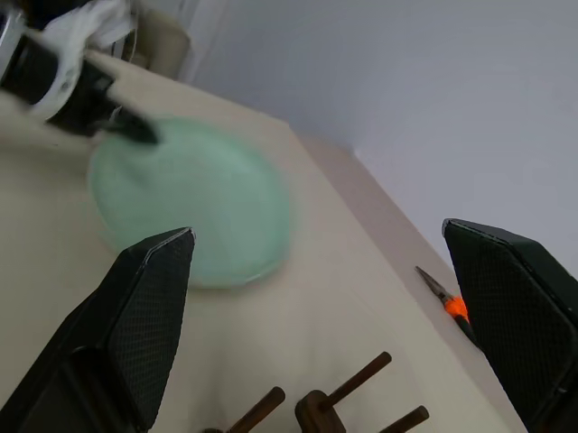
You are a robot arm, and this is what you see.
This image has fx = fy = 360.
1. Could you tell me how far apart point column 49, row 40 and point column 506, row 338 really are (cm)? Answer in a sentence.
It comes to 32.5cm.
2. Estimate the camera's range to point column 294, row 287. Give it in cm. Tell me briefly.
37.2cm or so.
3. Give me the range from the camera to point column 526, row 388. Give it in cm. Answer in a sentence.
It's 6.9cm away.
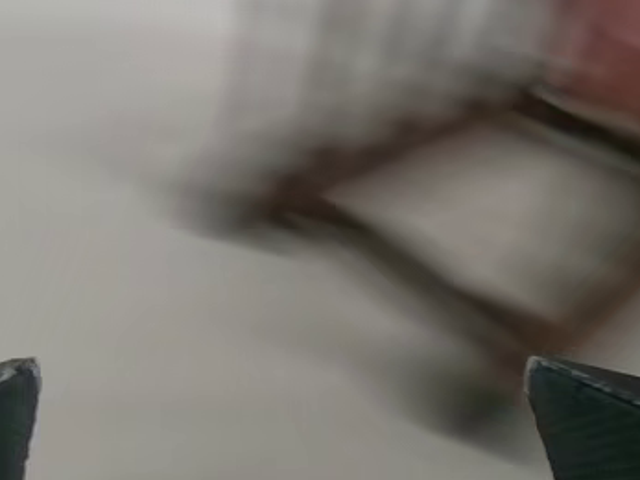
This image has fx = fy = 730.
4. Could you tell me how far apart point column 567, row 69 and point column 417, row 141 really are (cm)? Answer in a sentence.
It comes to 10.7cm.
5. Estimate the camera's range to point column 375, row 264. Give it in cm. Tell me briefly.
22.9cm or so.
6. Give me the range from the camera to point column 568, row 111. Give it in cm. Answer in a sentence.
It's 34.6cm away.
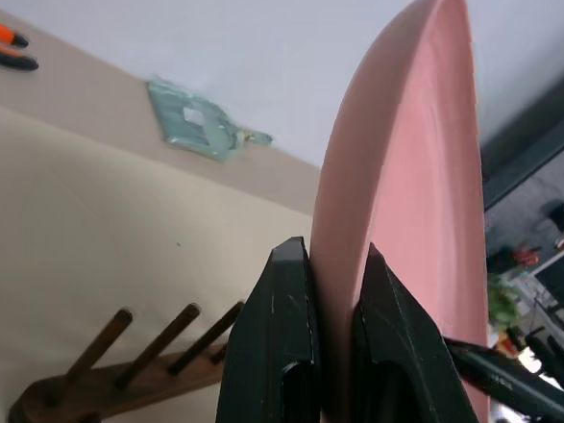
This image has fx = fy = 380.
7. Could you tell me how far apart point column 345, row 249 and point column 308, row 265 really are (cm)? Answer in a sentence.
It comes to 1.1cm.
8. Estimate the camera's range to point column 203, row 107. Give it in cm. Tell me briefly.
57.4cm or so.
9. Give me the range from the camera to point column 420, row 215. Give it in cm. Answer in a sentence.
It's 20.0cm away.
